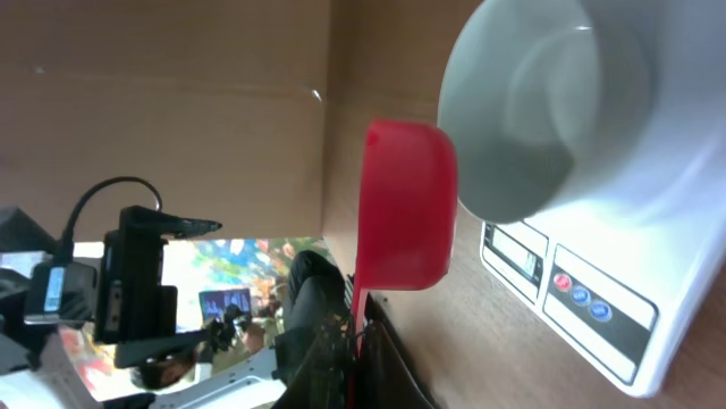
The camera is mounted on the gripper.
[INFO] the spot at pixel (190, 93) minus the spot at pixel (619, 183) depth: 708 millimeters
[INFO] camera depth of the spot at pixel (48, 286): 267 millimeters
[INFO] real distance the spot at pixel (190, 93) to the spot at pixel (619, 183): 922 millimeters
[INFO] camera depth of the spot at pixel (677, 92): 151 millimeters
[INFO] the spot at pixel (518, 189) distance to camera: 216 millimeters
